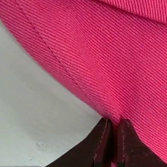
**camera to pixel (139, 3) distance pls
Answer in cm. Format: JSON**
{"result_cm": 14.4}

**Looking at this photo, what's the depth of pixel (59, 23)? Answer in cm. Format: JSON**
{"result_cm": 15.0}

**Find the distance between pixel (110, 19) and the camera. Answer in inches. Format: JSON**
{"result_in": 6.0}

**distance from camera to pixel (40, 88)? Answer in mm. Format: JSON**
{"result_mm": 151}

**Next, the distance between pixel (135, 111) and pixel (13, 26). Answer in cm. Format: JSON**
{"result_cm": 8.3}

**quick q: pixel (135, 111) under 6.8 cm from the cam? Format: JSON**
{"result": false}

